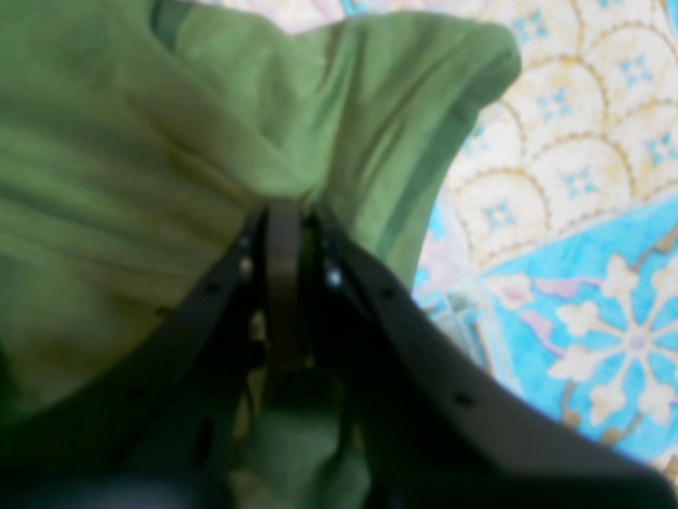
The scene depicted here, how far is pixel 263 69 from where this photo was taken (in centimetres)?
12.4

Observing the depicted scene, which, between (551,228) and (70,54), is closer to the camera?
(70,54)

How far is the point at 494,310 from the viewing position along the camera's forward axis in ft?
0.492

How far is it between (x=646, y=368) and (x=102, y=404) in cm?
17.8

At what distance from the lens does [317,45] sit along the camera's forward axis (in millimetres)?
129

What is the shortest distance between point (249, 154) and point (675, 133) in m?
0.146

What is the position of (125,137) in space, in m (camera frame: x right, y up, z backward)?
(-0.071, 0.039, -0.122)

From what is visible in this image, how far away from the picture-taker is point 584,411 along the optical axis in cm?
15.4

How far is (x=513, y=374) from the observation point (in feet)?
0.498

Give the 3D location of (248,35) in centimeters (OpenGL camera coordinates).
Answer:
(-3.0, 7.2, -12.4)

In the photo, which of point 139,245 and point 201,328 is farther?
point 139,245

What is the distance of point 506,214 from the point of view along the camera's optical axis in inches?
5.79

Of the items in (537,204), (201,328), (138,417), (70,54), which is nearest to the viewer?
(138,417)

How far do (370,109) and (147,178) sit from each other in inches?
3.05

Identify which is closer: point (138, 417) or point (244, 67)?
point (138, 417)

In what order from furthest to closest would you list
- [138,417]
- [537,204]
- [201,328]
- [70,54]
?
[537,204] > [70,54] > [201,328] > [138,417]

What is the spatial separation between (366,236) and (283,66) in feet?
0.203

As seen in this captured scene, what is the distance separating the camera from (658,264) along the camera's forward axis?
5.88 inches

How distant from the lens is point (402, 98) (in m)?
0.124

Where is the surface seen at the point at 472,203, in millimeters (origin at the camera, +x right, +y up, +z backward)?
(48, 18, -147)

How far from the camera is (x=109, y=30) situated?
0.388ft

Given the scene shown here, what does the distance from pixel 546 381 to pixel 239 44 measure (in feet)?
0.530

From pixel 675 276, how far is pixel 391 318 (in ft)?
0.433
